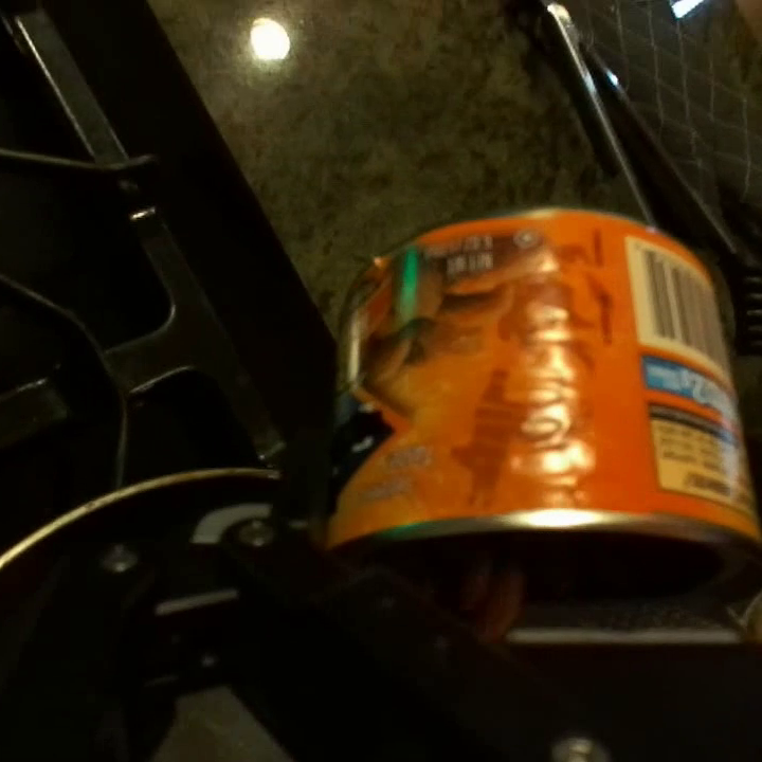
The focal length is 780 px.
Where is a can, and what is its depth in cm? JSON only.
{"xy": [537, 403], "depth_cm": 12.5}
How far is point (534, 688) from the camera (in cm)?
7.6
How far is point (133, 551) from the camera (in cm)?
11.1
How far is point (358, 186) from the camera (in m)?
0.424
